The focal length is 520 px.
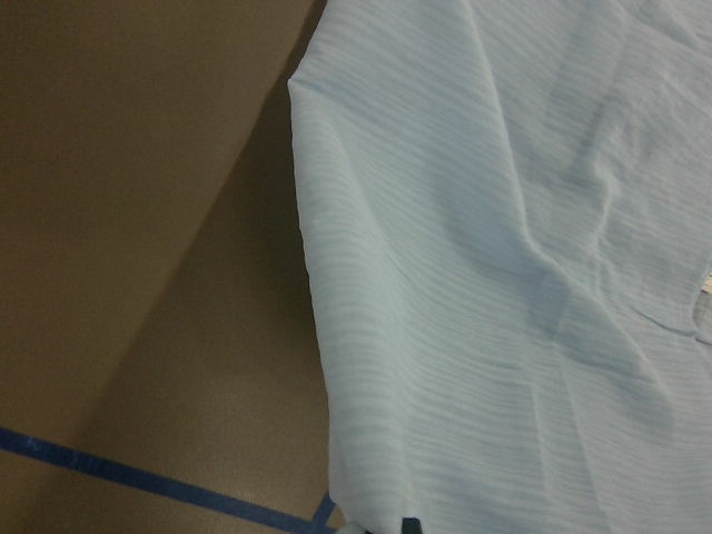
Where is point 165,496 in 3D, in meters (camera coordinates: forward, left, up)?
(0.263, 0.097, -0.115)

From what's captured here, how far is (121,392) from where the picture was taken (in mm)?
255

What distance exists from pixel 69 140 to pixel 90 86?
28mm

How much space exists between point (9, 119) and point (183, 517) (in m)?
0.21

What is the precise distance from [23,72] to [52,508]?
204 millimetres

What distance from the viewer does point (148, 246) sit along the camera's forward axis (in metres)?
0.26

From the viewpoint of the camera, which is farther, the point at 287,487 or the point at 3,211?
the point at 287,487

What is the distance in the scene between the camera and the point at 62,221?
0.806 ft

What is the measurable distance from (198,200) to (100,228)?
0.05 meters

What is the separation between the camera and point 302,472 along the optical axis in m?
0.29

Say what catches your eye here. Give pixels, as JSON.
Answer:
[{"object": "cloth", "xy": [501, 278]}]

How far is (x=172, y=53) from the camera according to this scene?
0.830 ft

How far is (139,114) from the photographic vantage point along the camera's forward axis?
25.2cm

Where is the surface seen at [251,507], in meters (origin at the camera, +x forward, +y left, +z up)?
(0.280, 0.057, -0.129)

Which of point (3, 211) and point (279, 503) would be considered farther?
point (279, 503)

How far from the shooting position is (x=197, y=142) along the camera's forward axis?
0.26m

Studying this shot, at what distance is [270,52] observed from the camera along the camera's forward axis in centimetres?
26.6
